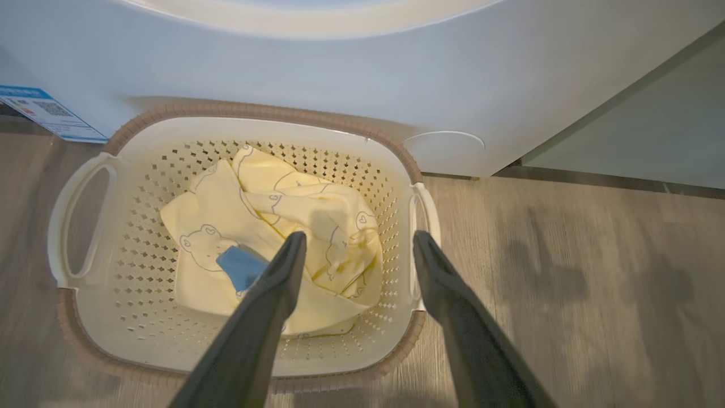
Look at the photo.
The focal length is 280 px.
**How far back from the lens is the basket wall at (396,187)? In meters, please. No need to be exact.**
0.29 m.

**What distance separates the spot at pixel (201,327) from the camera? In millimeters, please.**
282 mm.

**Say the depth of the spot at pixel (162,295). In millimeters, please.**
298 mm.

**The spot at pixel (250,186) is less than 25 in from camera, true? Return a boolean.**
True

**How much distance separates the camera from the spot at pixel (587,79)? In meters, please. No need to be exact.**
0.20 m.

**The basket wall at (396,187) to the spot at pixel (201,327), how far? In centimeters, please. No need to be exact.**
25 cm.

